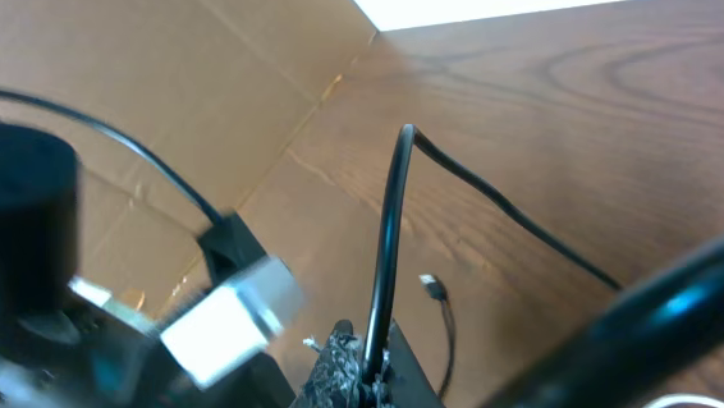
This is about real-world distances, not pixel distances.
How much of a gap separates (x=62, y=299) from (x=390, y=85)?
631mm

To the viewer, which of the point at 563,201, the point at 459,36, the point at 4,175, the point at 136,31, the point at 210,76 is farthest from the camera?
the point at 210,76

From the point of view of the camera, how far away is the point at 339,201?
0.626 meters

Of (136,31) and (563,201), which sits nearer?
(563,201)

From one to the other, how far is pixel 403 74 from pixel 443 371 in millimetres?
508

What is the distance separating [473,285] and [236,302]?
28.8 cm

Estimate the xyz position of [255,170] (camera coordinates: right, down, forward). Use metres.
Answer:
(-0.228, -0.071, 0.885)

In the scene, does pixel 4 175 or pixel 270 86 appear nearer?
pixel 4 175

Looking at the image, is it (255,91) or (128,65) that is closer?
(128,65)

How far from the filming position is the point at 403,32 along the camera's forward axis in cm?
81.1

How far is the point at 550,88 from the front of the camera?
17.97 inches

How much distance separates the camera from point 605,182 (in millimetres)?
352

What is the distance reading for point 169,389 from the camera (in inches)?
6.62

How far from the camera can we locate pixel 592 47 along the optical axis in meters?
0.446

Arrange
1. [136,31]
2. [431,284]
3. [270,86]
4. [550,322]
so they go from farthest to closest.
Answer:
[270,86] → [136,31] → [431,284] → [550,322]

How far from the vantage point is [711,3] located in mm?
378

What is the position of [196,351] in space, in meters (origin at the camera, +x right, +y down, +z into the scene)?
(-0.059, 0.053, 0.146)

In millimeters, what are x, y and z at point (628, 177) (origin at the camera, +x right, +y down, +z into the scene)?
(218, -22, 340)

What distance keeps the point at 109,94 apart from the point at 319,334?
1.903ft

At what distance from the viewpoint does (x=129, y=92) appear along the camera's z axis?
0.740m

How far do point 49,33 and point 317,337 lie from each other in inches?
25.77

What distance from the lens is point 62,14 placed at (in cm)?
66.4

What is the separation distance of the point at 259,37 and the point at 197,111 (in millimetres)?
187
